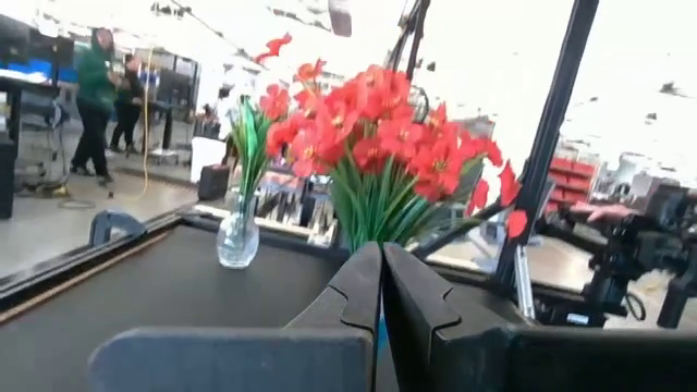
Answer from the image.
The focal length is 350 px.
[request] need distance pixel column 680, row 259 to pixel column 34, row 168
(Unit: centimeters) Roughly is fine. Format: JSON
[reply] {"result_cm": 505}
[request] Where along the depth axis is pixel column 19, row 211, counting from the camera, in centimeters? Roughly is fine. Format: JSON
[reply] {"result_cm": 295}
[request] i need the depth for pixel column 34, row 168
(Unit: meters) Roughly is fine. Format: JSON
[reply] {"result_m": 3.71}
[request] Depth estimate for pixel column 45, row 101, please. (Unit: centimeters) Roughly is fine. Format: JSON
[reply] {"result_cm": 361}
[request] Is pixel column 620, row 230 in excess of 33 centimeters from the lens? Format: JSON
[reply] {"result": true}
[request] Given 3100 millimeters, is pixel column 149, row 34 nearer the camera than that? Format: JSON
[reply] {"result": false}
